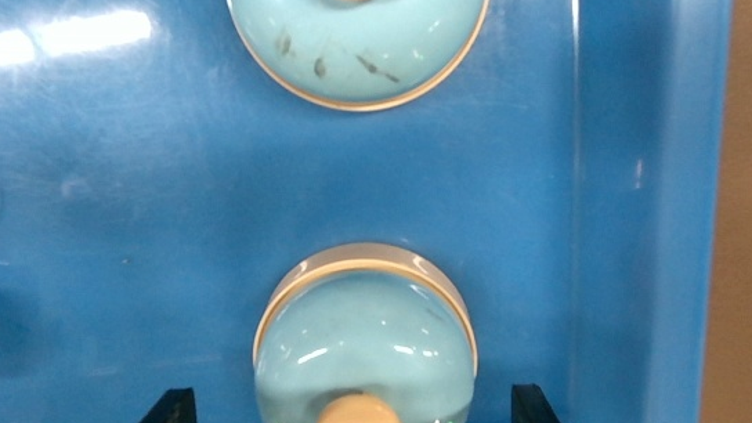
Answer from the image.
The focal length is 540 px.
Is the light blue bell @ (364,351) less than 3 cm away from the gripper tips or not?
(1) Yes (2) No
2
